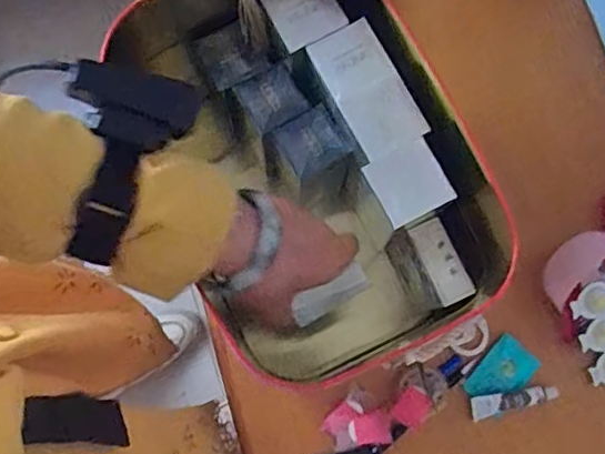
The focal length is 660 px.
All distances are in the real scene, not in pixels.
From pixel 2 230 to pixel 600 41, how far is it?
2.119 ft

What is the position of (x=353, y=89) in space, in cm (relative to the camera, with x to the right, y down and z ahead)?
(3.9, -10.5, 50.3)

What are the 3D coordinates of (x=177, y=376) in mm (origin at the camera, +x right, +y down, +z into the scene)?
(-224, 268, 1184)

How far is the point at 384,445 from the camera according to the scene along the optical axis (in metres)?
0.619

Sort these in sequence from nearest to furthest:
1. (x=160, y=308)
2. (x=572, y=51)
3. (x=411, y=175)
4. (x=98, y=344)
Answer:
(x=411, y=175), (x=98, y=344), (x=572, y=51), (x=160, y=308)

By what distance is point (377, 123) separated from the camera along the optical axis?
19.62 inches

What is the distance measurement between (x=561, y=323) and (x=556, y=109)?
9.32 inches

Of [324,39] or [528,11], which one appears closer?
[324,39]

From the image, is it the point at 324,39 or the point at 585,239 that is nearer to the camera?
the point at 324,39

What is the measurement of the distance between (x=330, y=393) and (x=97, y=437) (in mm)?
269

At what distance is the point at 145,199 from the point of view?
339 millimetres

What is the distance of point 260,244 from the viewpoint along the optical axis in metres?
0.387

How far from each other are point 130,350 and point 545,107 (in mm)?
502

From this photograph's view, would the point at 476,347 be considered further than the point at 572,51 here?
No

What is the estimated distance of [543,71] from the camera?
0.728 metres

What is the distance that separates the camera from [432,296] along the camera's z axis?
0.532 meters

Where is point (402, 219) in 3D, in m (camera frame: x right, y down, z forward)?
(0.072, -0.006, 0.478)

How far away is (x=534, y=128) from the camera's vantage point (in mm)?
721

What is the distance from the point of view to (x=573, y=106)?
0.715 m

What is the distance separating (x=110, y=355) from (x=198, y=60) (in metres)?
0.263

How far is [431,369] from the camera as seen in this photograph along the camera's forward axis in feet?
2.076

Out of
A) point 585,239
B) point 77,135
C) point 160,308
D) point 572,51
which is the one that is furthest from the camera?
point 160,308
